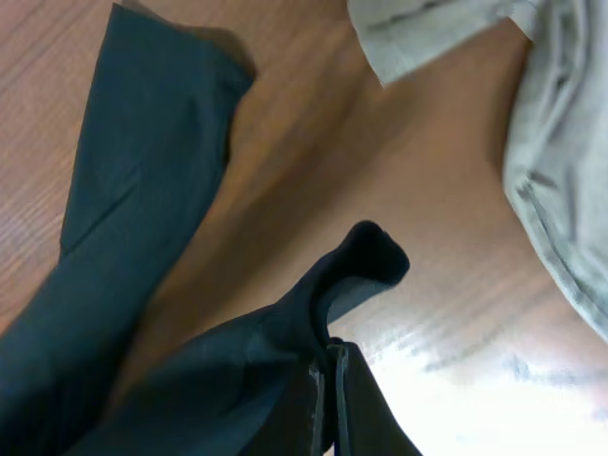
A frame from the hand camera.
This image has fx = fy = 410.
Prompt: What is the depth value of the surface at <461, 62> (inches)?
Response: 9.2 in from the camera.

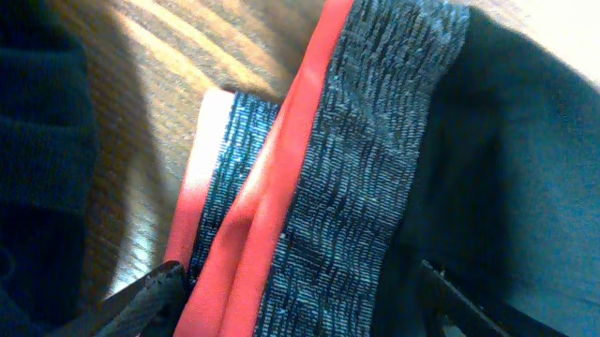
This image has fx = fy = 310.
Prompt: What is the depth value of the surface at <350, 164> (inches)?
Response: 4.0 in from the camera.

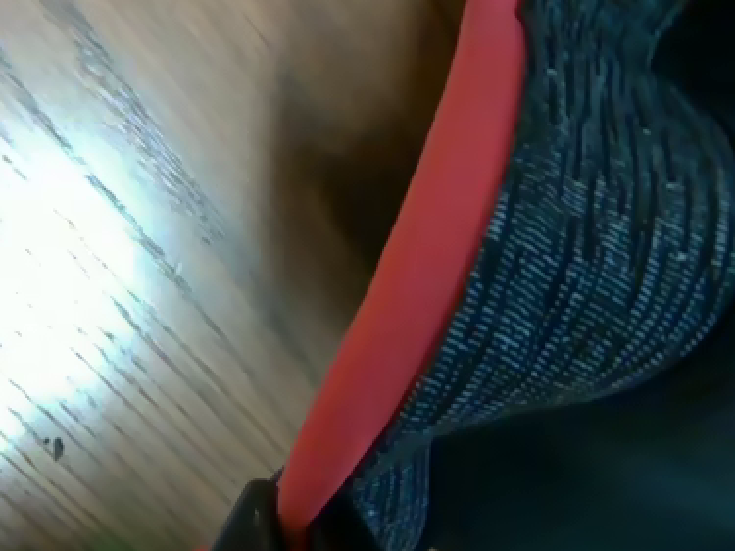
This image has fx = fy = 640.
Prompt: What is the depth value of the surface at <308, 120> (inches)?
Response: 6.1 in from the camera.

